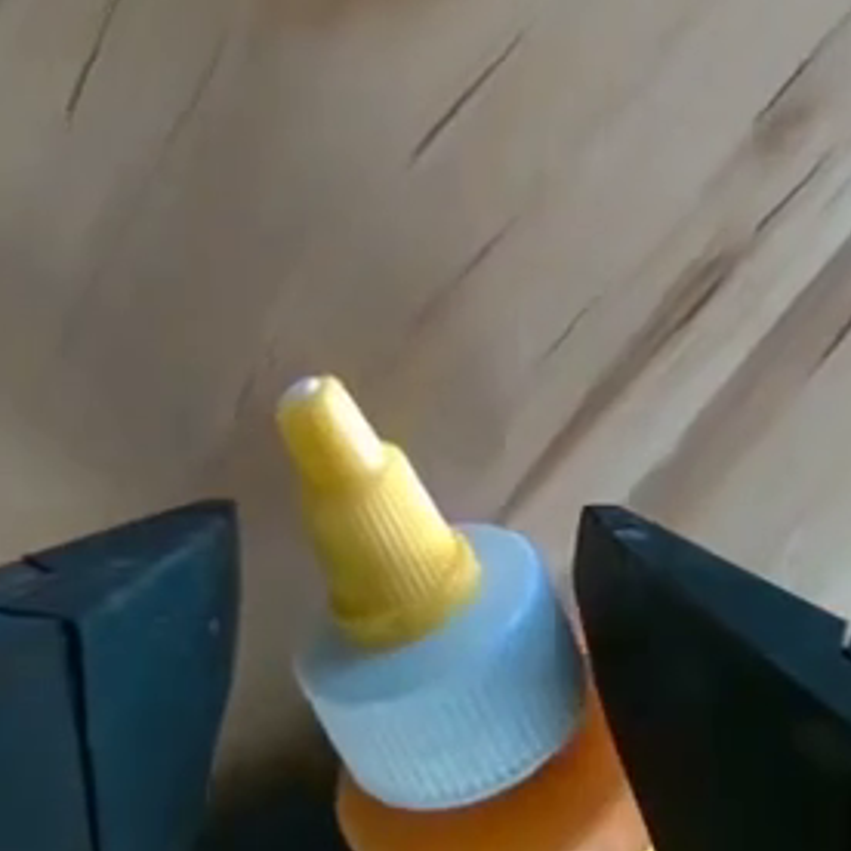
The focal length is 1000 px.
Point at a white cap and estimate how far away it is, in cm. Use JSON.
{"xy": [448, 710], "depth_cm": 9.4}
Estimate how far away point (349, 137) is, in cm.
10.2
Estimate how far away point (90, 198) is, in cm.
10.1
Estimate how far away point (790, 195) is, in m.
0.111
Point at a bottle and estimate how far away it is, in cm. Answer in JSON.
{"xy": [488, 821], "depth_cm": 9.6}
